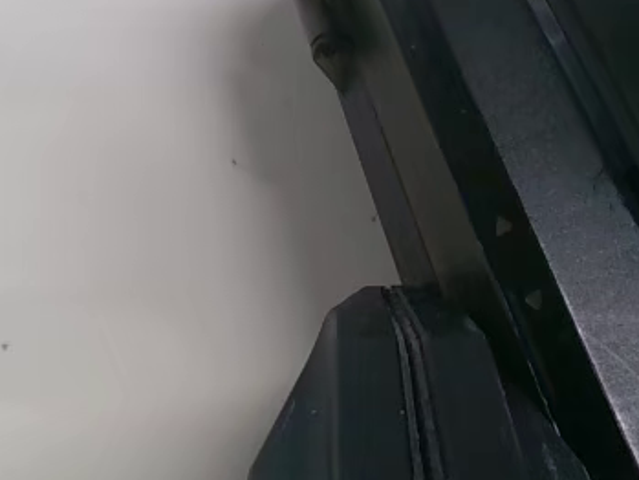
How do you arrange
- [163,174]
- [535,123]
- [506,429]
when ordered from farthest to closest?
1. [163,174]
2. [535,123]
3. [506,429]

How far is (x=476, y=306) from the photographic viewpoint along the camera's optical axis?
0.082m

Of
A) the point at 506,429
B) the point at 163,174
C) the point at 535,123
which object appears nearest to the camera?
the point at 506,429

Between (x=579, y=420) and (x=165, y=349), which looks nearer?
(x=579, y=420)

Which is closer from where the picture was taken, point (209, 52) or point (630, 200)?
point (630, 200)

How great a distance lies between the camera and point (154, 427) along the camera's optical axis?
0.098 metres

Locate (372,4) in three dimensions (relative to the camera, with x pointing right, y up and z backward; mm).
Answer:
(8, 33, -104)

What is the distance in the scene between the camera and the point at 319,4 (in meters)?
0.119

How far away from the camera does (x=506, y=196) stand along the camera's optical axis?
8.2 cm

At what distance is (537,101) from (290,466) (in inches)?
2.12

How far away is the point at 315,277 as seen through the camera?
0.113m

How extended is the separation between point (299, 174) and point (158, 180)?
0.023m

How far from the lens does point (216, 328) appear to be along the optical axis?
0.107 metres

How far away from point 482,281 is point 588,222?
0.013 m

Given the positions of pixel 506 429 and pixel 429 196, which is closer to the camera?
pixel 506 429

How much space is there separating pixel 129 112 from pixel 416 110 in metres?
0.057

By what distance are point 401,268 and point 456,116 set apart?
0.026 metres

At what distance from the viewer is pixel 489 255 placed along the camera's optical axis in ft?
0.259

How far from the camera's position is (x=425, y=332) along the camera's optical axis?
7.4cm

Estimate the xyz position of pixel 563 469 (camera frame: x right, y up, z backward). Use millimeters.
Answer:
(21, -20, -61)

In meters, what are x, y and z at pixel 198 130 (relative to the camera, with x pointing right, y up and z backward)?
(-0.021, 0.019, -0.126)

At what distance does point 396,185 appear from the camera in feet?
0.345

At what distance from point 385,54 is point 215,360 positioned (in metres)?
0.050
